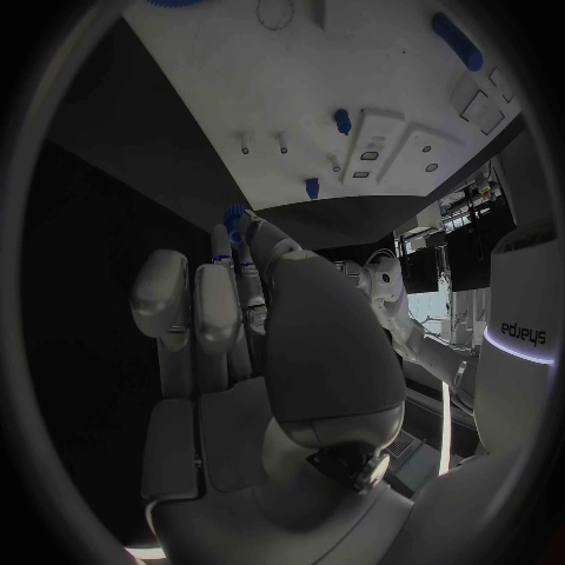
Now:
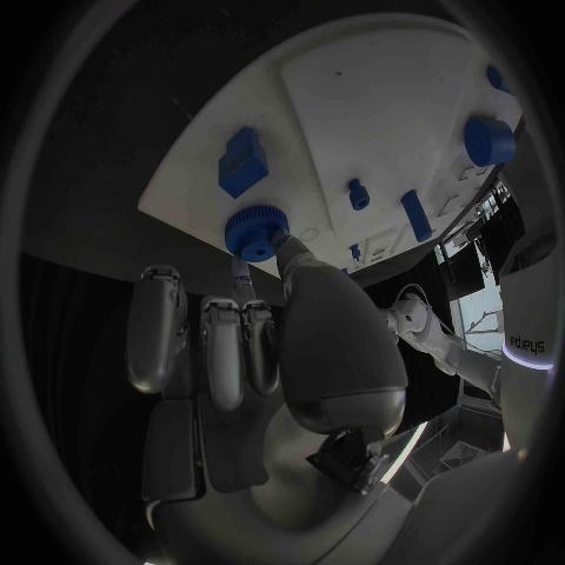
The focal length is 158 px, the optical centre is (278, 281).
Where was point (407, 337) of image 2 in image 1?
[377, 306]
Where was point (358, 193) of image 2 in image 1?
moved
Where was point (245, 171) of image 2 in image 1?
moved
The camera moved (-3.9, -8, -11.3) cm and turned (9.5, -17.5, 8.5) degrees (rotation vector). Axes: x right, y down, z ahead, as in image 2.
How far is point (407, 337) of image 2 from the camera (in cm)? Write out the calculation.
In image 1: (377, 306)
Lens distortion: too large to triangulate
Depth ≈ 37.7 cm
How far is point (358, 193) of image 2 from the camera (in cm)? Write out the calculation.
In image 1: it moved, so can't triangulate
Depth ≈ 8.9 cm
